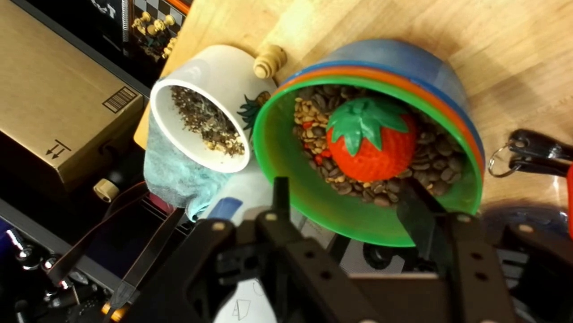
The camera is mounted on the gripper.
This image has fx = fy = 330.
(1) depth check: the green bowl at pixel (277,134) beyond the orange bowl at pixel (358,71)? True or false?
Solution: true
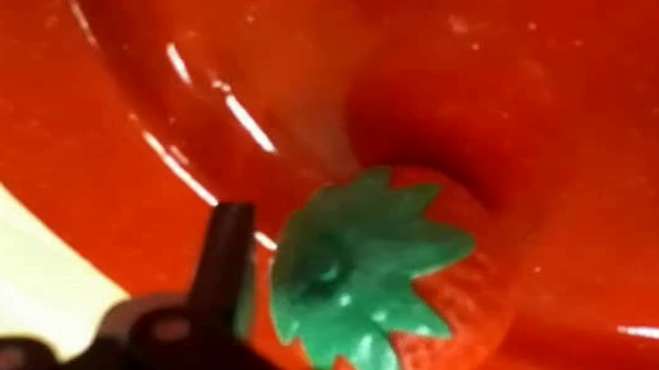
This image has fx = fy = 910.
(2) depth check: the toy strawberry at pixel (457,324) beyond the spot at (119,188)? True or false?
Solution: false
